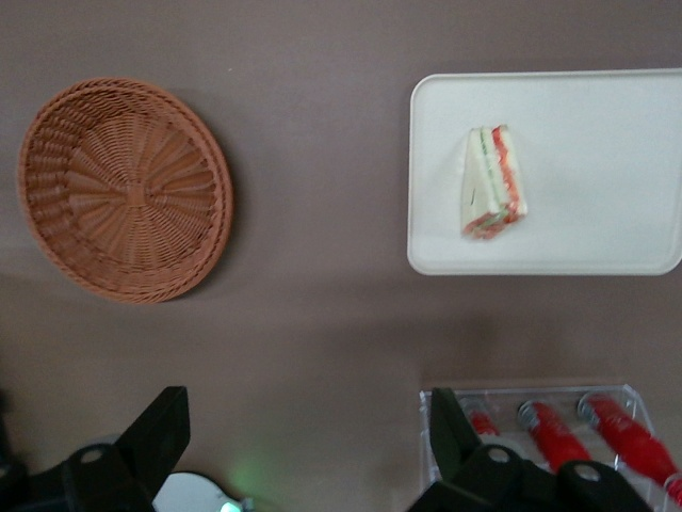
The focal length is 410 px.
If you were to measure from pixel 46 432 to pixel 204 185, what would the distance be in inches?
20.18

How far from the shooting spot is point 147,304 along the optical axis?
57.3cm

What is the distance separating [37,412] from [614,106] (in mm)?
982

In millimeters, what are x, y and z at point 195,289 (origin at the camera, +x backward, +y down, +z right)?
(-619, 42, -222)

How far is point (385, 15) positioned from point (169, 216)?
0.393 meters

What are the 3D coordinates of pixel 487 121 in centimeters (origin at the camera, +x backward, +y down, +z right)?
(-54.6, -18.6, 19.0)

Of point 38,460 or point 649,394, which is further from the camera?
point 38,460

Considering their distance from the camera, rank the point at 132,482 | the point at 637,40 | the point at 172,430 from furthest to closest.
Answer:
1. the point at 637,40
2. the point at 172,430
3. the point at 132,482

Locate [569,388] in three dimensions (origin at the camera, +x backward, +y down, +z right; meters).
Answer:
(-0.618, 0.191, 0.339)

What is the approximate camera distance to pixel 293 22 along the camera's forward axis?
0.533 metres

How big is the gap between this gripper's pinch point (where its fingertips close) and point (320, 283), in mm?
445

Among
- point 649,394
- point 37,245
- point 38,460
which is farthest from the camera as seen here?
point 38,460

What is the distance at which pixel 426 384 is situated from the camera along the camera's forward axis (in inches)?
24.92

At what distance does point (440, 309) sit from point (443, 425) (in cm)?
49.4

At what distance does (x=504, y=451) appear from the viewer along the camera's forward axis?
10.3 cm

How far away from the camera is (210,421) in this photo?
66.8 cm

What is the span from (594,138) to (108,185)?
2.184 ft

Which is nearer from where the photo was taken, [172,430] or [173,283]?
[172,430]

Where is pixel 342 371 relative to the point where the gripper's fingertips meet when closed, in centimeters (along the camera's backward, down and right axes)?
(-47.3, 11.7, 1.0)

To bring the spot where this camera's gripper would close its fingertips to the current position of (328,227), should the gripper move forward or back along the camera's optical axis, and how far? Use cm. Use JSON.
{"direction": "forward", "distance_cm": 42.5}

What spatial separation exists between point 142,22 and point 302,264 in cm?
38.4

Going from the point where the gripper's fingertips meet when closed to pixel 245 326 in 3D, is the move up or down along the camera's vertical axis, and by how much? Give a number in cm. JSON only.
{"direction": "down", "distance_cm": 4.7}

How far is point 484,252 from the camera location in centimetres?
58.3

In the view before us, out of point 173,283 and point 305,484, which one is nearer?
point 173,283

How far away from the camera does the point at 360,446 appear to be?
66.3 cm

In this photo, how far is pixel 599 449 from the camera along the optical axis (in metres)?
0.620

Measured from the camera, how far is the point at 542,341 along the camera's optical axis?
60.8 cm
